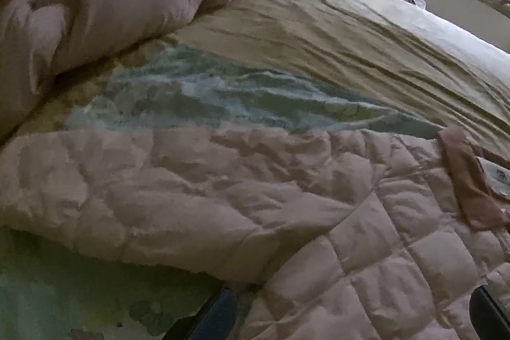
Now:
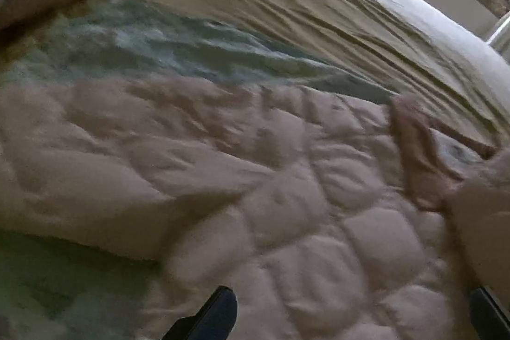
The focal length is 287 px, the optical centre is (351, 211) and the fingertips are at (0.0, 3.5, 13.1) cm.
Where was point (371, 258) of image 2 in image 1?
[435, 274]
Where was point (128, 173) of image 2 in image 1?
[230, 212]
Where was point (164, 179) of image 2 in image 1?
[263, 217]
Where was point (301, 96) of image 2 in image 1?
[364, 139]
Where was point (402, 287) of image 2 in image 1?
[461, 297]
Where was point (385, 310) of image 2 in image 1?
[448, 316]
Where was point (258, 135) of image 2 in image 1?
[333, 176]
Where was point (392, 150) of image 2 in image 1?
[445, 181]
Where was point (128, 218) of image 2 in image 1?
[237, 249]
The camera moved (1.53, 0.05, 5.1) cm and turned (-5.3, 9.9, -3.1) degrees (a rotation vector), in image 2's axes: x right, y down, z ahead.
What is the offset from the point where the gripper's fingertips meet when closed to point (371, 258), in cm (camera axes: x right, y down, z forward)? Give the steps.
Match in image 1: (435, 274)
Lens distortion: too large to triangulate
Depth by eye: about 22.9 cm
Right of the camera = (x - centre x) * depth / focal length = (371 - 351) * 22.9 / 287 = 1.6 cm
Down from the camera = (y - centre y) * depth / focal length = (258 - 211) * 22.9 / 287 = 3.8 cm
From the fingertips = (right, down, depth) - fingertips = (1.6, 3.8, 22.9) - (0.0, 3.5, 13.1) = (1.6, 0.3, 9.8) cm
Is that point where the fingertips would close? no
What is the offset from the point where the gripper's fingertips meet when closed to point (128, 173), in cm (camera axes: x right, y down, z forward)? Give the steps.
Match in image 1: (230, 212)
Lens distortion: too large to triangulate
Depth by eye: about 15.1 cm
Right of the camera: about -15.2 cm
Down from the camera: about -2.6 cm
From the fingertips = (right, down, depth) - fingertips = (-15.2, -2.6, 15.1) - (0.0, 3.5, 13.1) = (-15.2, -6.1, 2.0) cm
Is that point where the fingertips would close? no
